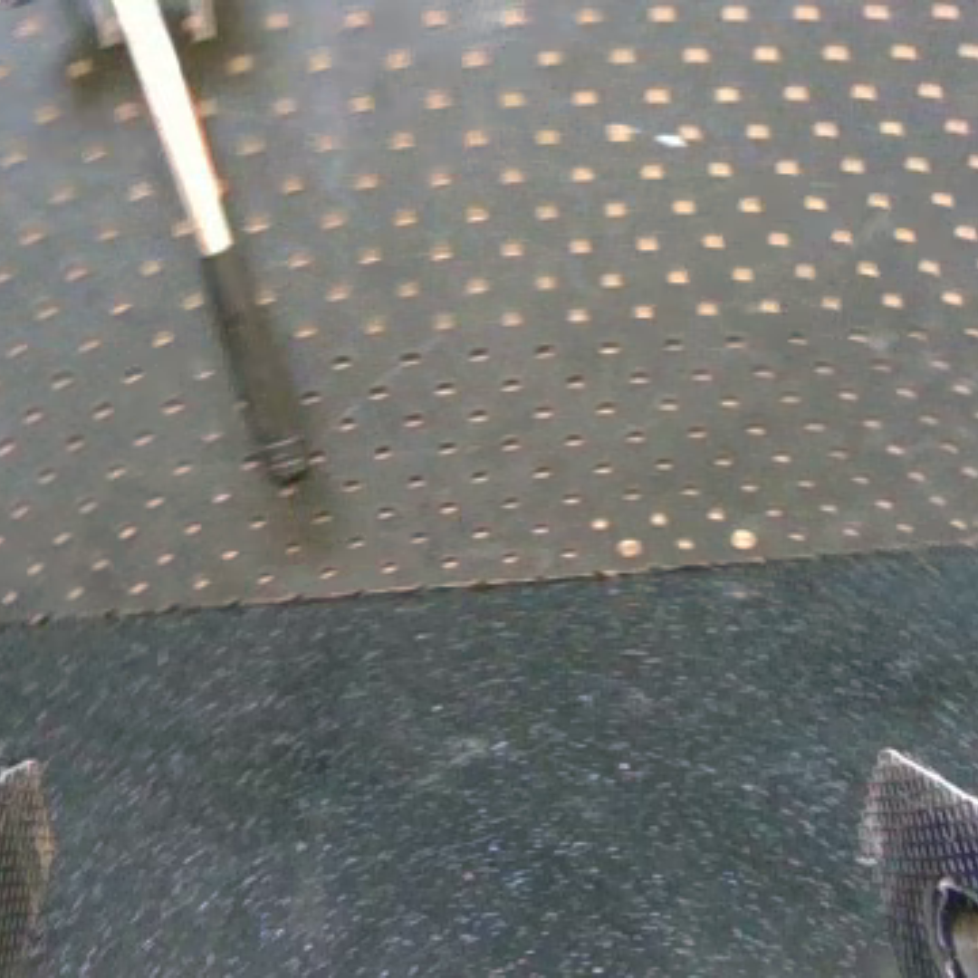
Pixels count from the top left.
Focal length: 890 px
### How far forward is the hammer, measured from the fingertips along where the gripper points, in cm?
24 centimetres

### For the next grasp on the hammer, shift left or shift right?
Left

